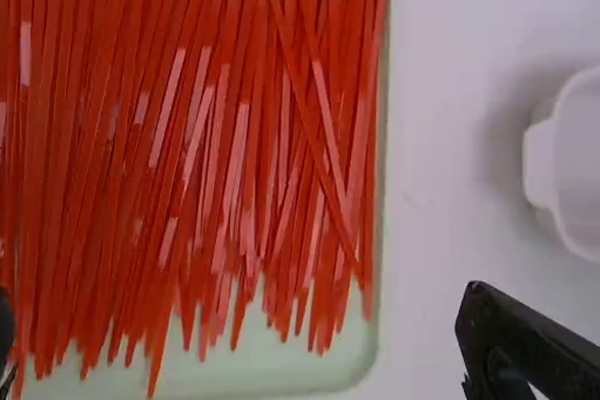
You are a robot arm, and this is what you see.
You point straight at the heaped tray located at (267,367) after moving 21 mm right and 196 mm down.
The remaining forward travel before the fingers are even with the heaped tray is 138 mm.
